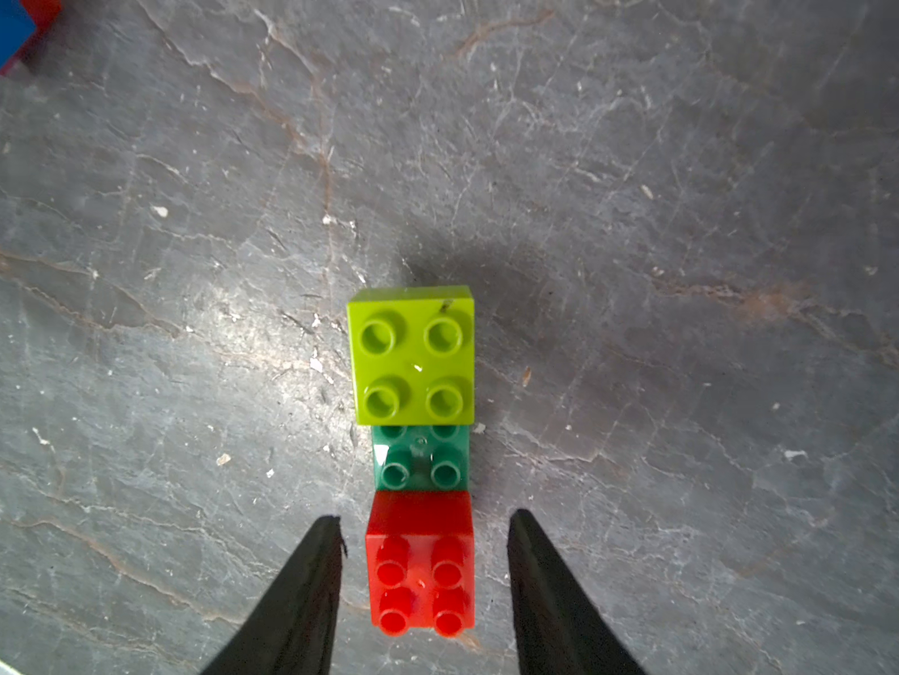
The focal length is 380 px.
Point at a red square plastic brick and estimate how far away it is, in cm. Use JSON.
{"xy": [419, 537], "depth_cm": 10.7}
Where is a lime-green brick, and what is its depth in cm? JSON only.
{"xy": [412, 327], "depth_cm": 9.5}
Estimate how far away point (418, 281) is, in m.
0.131
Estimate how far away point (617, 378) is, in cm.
13.5
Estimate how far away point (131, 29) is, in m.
0.118
